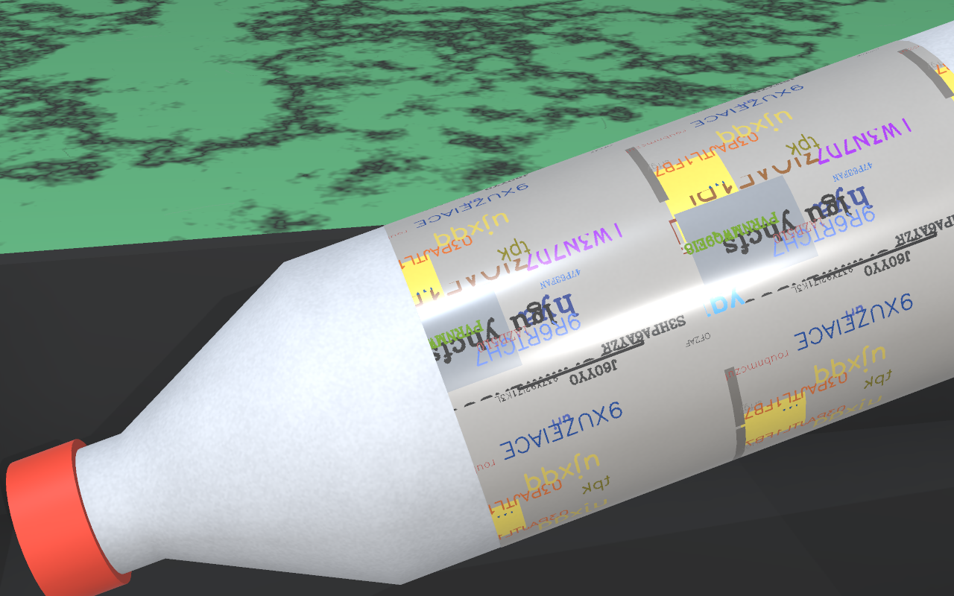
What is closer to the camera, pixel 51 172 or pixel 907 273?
pixel 907 273

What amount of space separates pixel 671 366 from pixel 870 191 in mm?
48

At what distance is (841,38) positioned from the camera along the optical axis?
0.93 m

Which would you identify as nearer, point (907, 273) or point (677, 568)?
point (907, 273)

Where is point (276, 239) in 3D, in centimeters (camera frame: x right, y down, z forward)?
(-5.3, -1.5, 39.7)

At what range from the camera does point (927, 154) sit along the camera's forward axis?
0.898ft

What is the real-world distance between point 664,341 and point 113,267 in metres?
0.18

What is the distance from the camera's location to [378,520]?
10.63 inches

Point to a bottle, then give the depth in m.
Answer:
[542, 345], 0.267 m

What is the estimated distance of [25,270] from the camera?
1.265 ft

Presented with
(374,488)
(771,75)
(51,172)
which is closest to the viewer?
(374,488)

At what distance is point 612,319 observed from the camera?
0.880ft

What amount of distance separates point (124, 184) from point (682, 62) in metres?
0.35

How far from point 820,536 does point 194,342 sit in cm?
17.2

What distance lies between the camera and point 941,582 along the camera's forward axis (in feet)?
1.22

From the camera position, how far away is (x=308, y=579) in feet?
1.24

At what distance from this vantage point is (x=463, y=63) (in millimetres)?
888

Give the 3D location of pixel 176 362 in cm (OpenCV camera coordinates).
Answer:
(-8.0, 1.7, 40.2)
